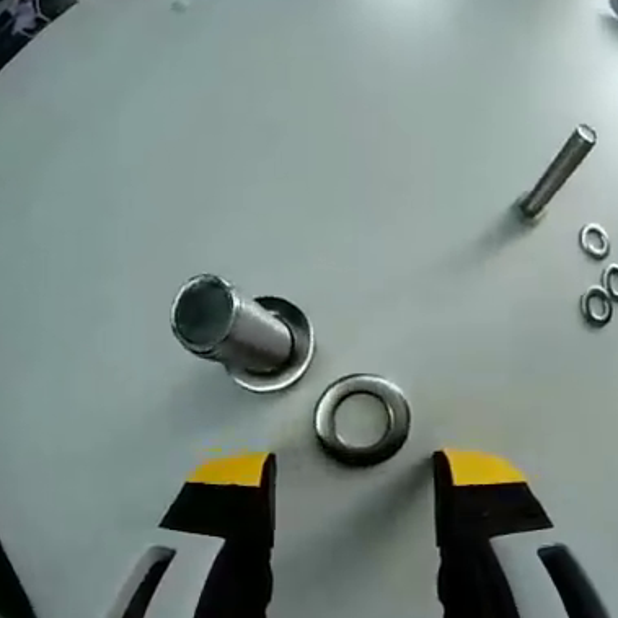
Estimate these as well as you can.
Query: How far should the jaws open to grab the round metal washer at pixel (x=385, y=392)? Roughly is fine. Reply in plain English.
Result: About 36 mm.
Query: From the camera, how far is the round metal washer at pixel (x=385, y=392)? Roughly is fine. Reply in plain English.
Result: Depth: 128 mm.
